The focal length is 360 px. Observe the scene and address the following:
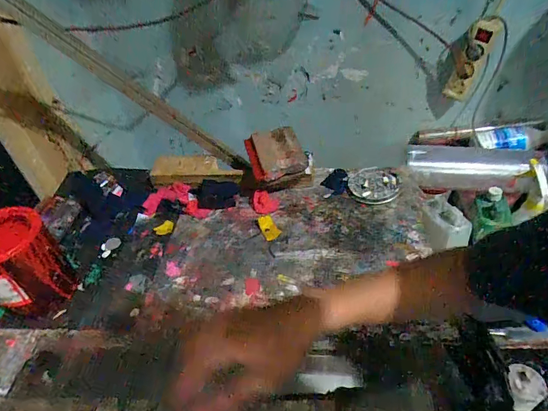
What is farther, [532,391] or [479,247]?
[532,391]

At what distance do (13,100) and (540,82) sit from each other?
1.228 metres

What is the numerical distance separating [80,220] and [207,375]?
0.427 metres

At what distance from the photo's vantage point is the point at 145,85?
87.0cm

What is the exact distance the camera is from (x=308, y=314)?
0.403 metres

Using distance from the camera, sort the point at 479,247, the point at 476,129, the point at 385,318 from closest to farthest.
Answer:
the point at 479,247 < the point at 385,318 < the point at 476,129

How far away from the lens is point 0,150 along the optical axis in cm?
76.2

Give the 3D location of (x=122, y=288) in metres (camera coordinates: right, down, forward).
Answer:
(-0.242, 0.133, 0.583)

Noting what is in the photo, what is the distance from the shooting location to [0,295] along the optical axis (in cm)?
51.3

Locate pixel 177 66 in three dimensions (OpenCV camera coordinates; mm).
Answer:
(-213, -308, 804)

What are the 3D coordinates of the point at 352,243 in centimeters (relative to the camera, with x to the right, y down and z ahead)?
(13.2, 6.4, 61.3)

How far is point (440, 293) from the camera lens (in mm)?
374

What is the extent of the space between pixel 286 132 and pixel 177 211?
260 millimetres

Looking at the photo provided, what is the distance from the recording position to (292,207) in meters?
0.690

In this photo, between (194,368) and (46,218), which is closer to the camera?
(194,368)

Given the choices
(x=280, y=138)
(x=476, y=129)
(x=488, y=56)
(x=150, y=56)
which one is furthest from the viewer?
(x=476, y=129)

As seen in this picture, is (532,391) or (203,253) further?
(532,391)

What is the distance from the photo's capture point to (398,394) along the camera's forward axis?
1.275 feet

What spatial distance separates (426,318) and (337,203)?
33.2 cm

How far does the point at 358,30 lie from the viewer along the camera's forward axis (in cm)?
69.7

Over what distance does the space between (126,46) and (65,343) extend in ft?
1.867

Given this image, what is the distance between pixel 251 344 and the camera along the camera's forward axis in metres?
0.410

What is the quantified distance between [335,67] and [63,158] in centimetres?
66.5
